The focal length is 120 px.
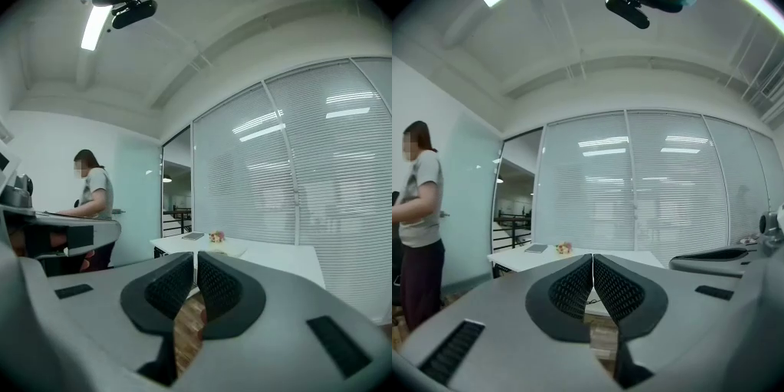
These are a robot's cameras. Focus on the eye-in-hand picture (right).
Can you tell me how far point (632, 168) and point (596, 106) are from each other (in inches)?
43.14

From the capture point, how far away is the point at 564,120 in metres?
1.503

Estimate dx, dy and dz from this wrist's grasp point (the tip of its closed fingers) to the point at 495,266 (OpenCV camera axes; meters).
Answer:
(-0.673, 0.443, 0.513)

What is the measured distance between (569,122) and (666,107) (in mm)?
1362

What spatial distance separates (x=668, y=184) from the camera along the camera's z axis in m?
1.003

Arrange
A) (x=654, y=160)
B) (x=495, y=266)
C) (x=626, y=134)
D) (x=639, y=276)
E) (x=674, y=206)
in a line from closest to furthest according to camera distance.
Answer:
1. (x=639, y=276)
2. (x=495, y=266)
3. (x=674, y=206)
4. (x=654, y=160)
5. (x=626, y=134)

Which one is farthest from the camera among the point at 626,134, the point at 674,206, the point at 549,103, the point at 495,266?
the point at 549,103

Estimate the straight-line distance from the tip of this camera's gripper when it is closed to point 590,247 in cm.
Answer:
108.1

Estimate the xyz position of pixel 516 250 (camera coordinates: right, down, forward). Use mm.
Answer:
(-645, 483, 892)

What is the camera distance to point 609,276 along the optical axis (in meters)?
0.076

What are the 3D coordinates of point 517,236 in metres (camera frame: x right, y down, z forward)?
(-1.576, 0.889, 2.272)

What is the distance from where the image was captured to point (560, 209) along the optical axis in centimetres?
124.6

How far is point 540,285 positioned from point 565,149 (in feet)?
4.940

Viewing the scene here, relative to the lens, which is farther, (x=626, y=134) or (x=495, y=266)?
(x=626, y=134)

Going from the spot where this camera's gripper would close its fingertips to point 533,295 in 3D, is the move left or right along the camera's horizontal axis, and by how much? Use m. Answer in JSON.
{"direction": "left", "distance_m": 0.038}

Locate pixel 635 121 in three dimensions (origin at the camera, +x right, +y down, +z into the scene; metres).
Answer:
(0.576, -0.930, 1.221)

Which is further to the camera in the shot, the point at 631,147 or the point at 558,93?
the point at 558,93

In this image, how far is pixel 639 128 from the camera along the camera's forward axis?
1189 millimetres

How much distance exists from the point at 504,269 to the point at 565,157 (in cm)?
126.2

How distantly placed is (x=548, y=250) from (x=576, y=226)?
1.175 feet

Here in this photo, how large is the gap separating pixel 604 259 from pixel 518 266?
0.779m

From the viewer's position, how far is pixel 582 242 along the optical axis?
112.1 cm

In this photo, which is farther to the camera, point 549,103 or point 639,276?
point 549,103

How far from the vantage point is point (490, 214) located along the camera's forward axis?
154.7cm

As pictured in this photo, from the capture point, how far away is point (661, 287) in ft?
0.144

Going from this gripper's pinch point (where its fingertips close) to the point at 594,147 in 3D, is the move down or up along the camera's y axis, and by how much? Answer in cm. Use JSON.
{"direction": "up", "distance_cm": 62.7}

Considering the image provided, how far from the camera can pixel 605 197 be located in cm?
115.0
